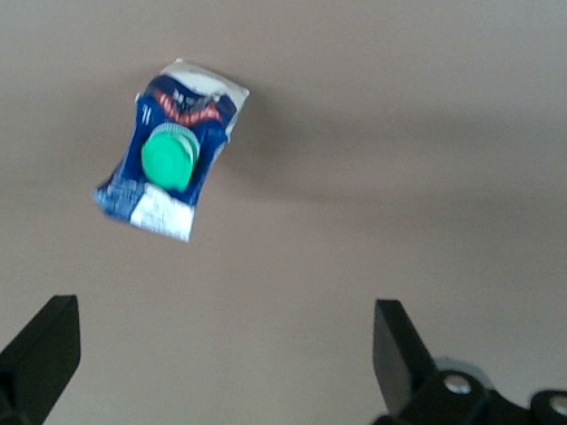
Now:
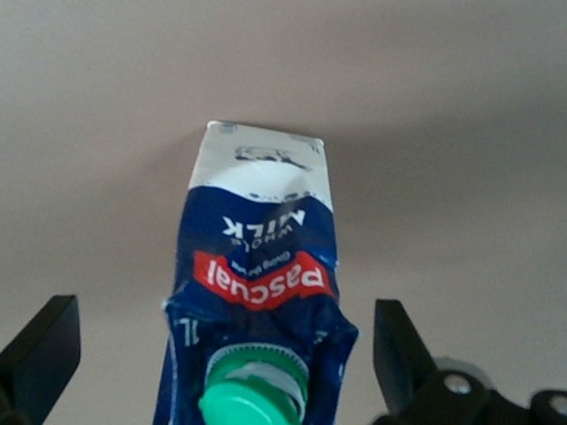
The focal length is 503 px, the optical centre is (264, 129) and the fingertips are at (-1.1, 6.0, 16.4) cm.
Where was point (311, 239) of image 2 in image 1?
[220, 106]
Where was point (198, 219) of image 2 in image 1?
[160, 84]
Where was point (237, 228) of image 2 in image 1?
[180, 97]
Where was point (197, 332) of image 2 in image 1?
[149, 118]
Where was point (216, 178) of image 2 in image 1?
[173, 76]
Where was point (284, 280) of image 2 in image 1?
[198, 114]
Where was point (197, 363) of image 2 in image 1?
[145, 134]
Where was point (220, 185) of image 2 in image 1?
[176, 77]
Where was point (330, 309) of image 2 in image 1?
[218, 127]
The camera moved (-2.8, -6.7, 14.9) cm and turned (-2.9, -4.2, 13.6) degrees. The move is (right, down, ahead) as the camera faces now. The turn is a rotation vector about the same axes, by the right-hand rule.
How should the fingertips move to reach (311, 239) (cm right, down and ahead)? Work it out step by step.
Same point in image 1: (220, 106)
Lens distortion: small
Without the rotation = (220, 106) rotated by (2.9, 4.2, -13.6) degrees = (249, 87)
Shift in y = 87 - 239 = -152 px
Pixels from centre = 87 - 129 = -42 px
Depth = (focal length * move down - pixels from centre * move ahead) / shift = (503 * (-6.7) - (-42) * 14.9) / (-152) = (-3370.1 - (-625.8)) / (-152) = -2744.3 / (-152) = 18.1 cm
Right of the camera = (x - centre x) * depth / focal length = (311 - 264) * 18.1 / 503 = 1.7 cm
Down from the camera = (y - centre y) * depth / focal length = (239 - 129) * 18.1 / 503 = 4.0 cm
Offset = (right, down, depth) - fingertips = (1.7, 4.0, 18.1) - (-1.1, 6.0, 16.4) = (2.8, -2.0, 1.7) cm
Would the fingertips close on that exact spot? no
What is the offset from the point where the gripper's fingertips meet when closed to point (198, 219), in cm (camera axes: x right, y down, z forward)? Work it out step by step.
Same point in image 1: (160, 84)
Lens distortion: small
Without the rotation = (160, 84) rotated by (2.9, 4.2, -13.6) degrees = (187, 80)
Shift in y = 80 - 219 = -139 px
Pixels from centre = 80 - 129 = -49 px
Depth = (focal length * move down - pixels from centre * move ahead) / shift = (503 * (-6.7) - (-49) * 14.9) / (-139) = (-3370.1 - (-730.1)) / (-139) = -2640 / (-139) = 19.0 cm
Right of the camera = (x - centre x) * depth / focal length = (198 - 264) * 19.0 / 503 = -2.5 cm
Down from the camera = (y - centre y) * depth / focal length = (219 - 129) * 19.0 / 503 = 3.4 cm
Offset = (right, down, depth) - fingertips = (-2.5, 3.4, 19.0) - (-1.1, 6.0, 16.4) = (-1.4, -2.6, 2.6) cm
Would the fingertips close on that exact spot? no
